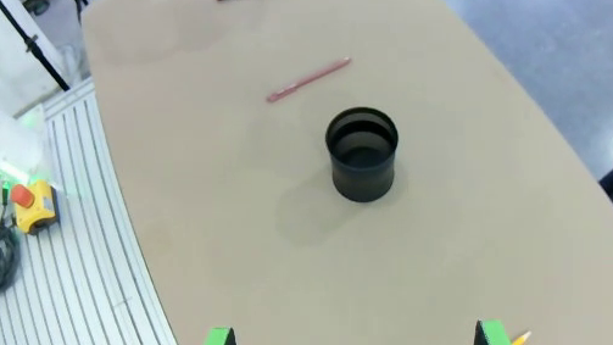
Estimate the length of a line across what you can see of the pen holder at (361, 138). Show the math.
Actual size ≈ 12.0 cm
Edge pixels: (361, 107), (361, 201)
Size in pixels = 201 - 107 = 94 px
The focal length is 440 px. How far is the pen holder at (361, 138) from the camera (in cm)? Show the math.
Depth = focal length · actual size / size in pixels = 440 · 12.0 / 94 = 56.2 cm
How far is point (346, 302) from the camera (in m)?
0.528
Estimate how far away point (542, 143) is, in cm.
59.2
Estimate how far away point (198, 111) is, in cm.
63.8
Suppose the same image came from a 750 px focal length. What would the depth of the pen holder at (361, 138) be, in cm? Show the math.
Depth = focal length · actual size / size in pixels = 750 · 12.0 / 94 = 95.7 cm
